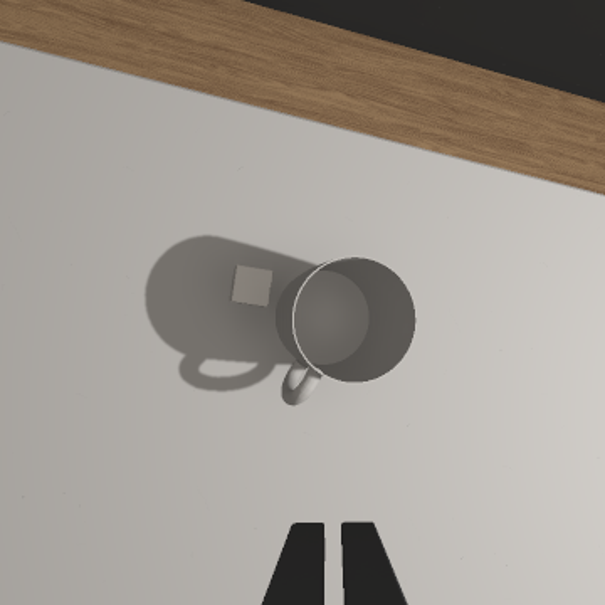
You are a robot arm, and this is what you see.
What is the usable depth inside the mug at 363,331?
0.10 m
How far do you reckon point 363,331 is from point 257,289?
0.09 m
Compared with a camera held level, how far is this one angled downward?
80 degrees
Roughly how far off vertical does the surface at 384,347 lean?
2 degrees
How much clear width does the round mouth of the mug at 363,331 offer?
0.08 m
